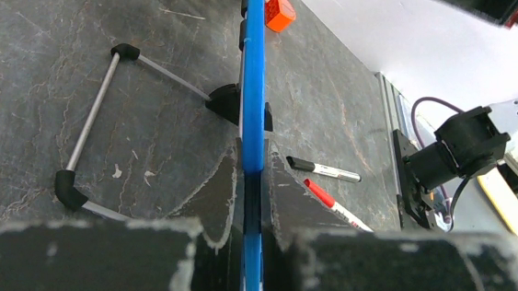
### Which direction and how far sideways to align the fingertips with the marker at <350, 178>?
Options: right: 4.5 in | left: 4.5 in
right: 4.5 in

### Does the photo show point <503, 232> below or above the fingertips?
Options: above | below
below

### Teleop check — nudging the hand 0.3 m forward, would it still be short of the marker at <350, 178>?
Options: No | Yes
No

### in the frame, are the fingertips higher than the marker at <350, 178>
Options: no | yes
yes

